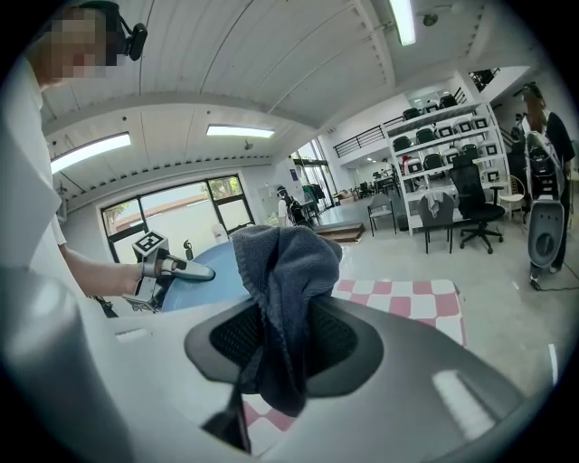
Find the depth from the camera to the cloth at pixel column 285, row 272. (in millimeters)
~88 mm.
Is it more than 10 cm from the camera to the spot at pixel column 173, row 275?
Yes.
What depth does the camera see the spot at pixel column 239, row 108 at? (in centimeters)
~157.6 cm.
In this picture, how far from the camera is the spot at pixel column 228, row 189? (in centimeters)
~360.7 cm.
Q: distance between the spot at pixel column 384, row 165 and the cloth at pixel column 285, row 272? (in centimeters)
~613.7 cm.
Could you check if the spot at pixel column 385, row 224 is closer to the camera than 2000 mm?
No.
